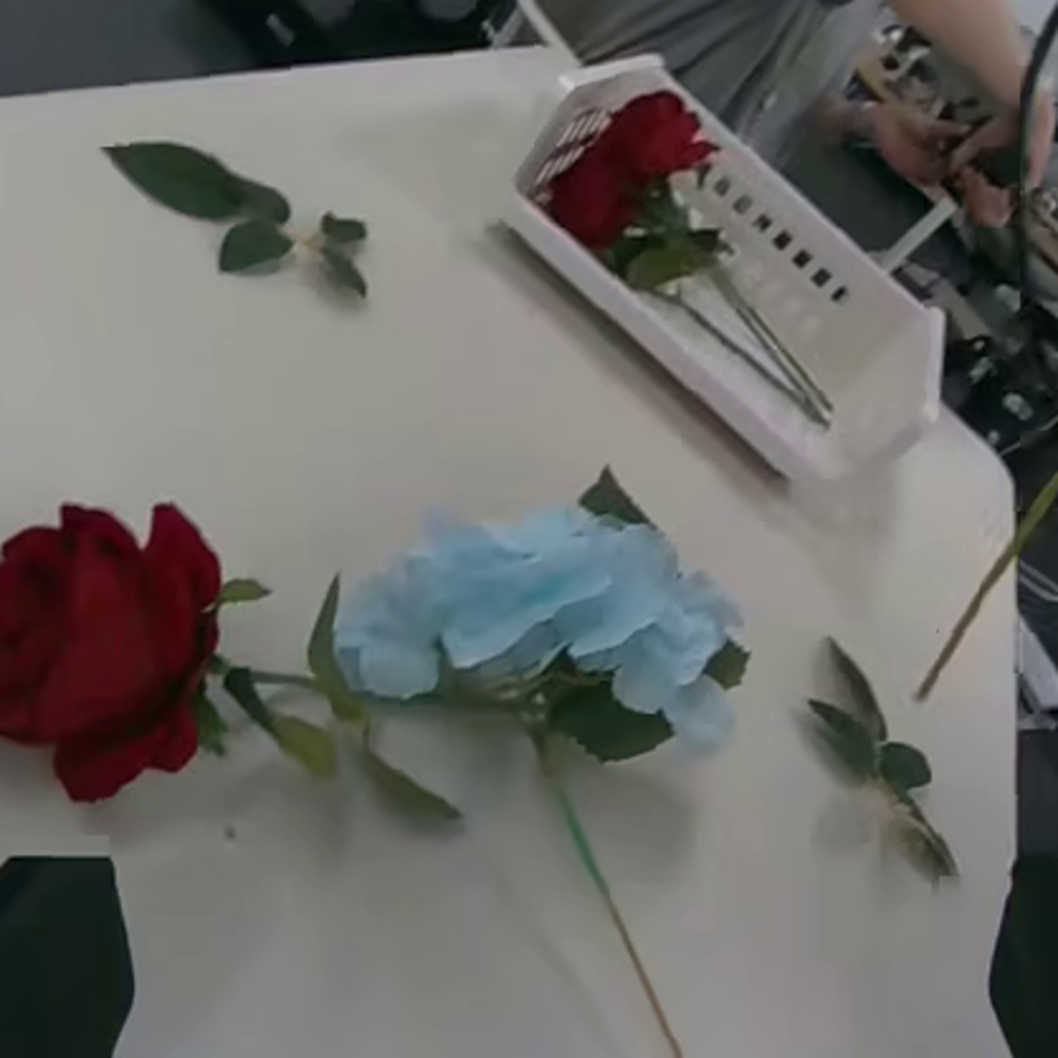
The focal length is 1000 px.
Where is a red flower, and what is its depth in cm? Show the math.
Location: (87, 639)
Edge pixels: (93, 510), (93, 798)
Size in pixels = 798 - 510 = 288 px
Actual size: about 8.7 cm
Depth = focal length * actual size / size in pixels = 1000 * 8.7 / 288 = 30.2 cm
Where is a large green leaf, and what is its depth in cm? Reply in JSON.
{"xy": [322, 661], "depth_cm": 37.4}
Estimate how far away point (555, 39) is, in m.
1.422
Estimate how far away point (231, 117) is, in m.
0.641
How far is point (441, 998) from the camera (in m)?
0.345
